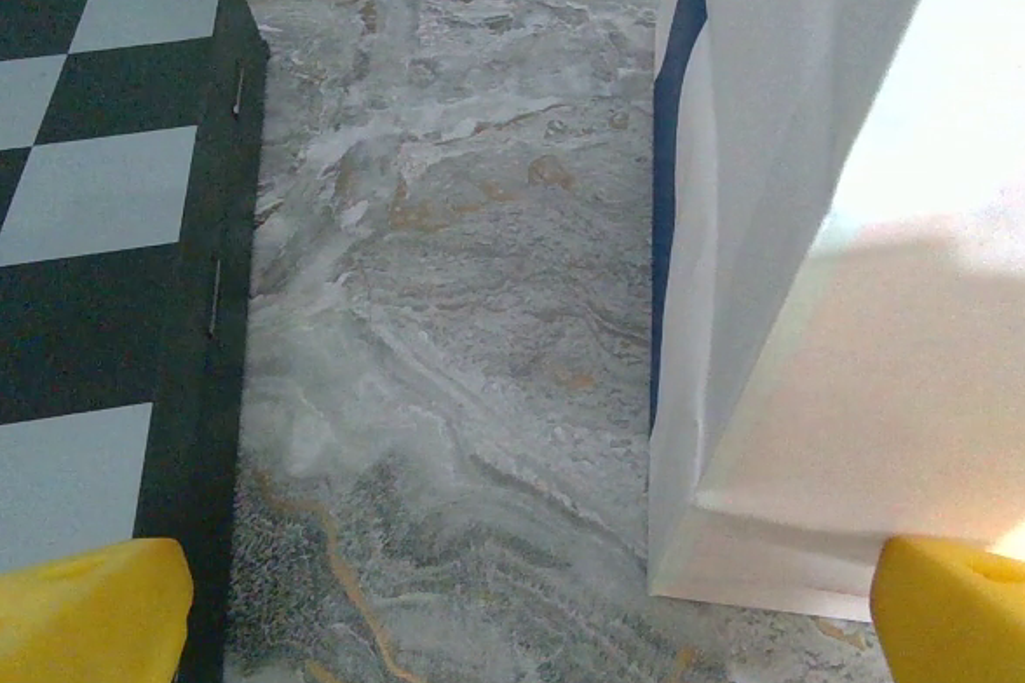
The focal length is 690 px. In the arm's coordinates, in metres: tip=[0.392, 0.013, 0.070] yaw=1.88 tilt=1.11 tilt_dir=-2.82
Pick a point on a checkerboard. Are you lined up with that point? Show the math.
Checkerboard: pixel (100, 138)
Going straight down, the gripper lands at: (531, 664)
Gap right in the picture ≈ -0.106 m
Gap up in the picture ≈ 0.109 m
Picture right, in the arm's axes = (cos(yaw), sin(yaw)) = (cos(1.88), sin(1.88)) = (-0.304, 0.953)
Picture up, in the arm's axes = (-sin(yaw), cos(yaw)) = (-0.953, -0.304)
Move = gap right × picture right + gap up × picture up = -0.106 × (-0.304, 0.953) + 0.109 × (-0.953, -0.304) = (-0.072, -0.134) m
Target = tip + move = (0.392, 0.013) + (-0.072, -0.134) = (0.320, -0.121) m
Distance to move = √((-0.072)² + (-0.134)²) = 0.152 m
Lined up (within 0.02 m)? 0.152 ≥ 0.02, so no
